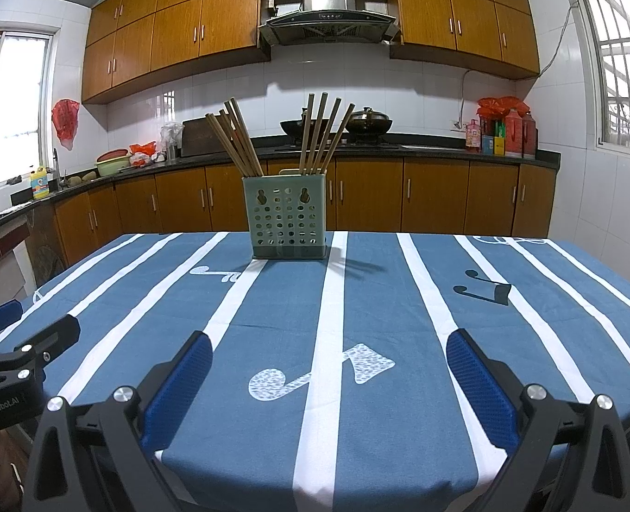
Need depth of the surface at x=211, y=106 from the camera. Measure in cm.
Relative to the camera, the surface at x=211, y=106 sits at a depth of 191 cm.
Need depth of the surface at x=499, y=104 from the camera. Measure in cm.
Relative to the camera, the surface at x=499, y=104 sits at a depth of 160 cm.
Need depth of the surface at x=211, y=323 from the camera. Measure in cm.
Relative to the camera, the surface at x=211, y=323 sits at a depth of 32 cm.
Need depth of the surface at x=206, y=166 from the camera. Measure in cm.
Relative to the camera, the surface at x=206, y=166 sits at a depth of 154 cm.
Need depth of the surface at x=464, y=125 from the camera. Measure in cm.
Relative to the camera, the surface at x=464, y=125 sits at a depth of 185 cm.
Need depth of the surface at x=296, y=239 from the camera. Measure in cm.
Relative to the camera, the surface at x=296, y=239 sits at a depth of 48 cm.
